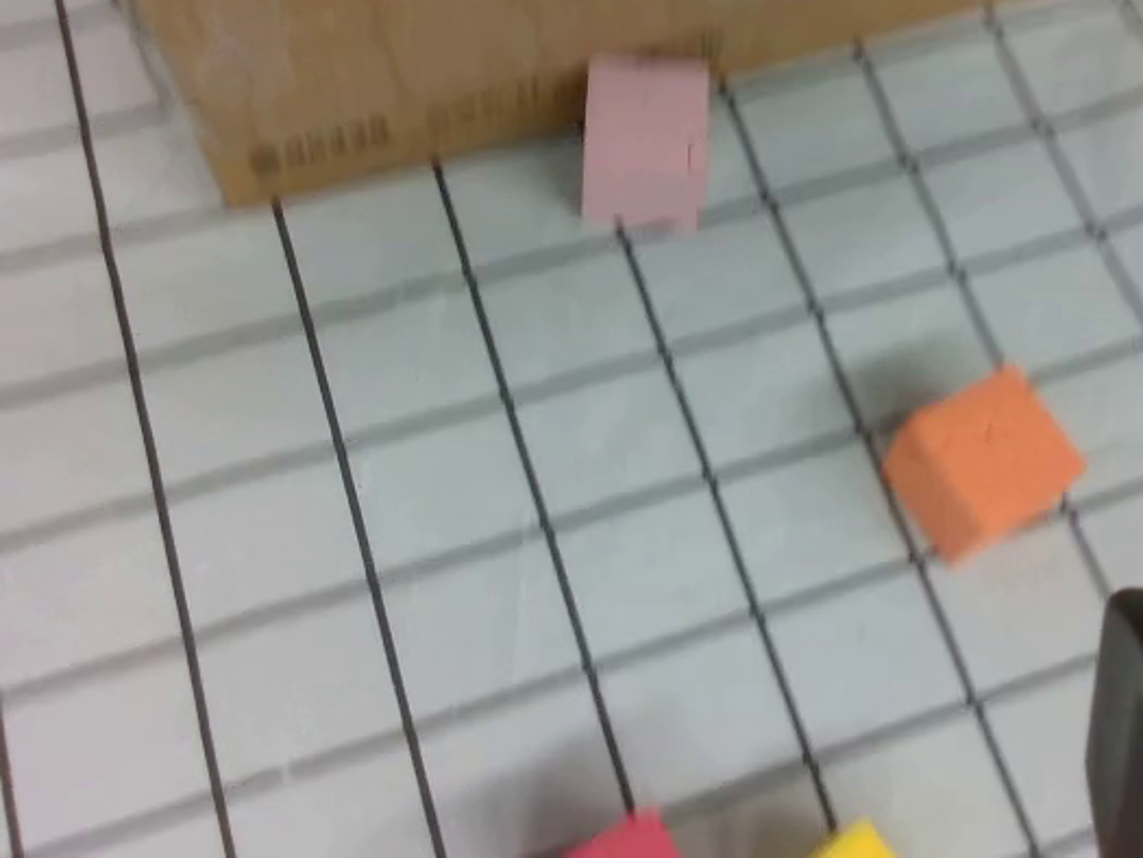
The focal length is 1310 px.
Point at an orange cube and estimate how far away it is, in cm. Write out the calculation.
Pixel: (980, 460)
Edges: (908, 509), (1050, 415)
Size in the image = √((1050 - 908)² + (509 - 415)²) = 170 px
True size ≈ 4.6 cm
Depth = focal length × true size / size in the image = 1310 × 4.6 / 170 = 35.4 cm
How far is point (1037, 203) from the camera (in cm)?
41.0
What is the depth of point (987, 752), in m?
0.34
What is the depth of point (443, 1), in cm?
33.6
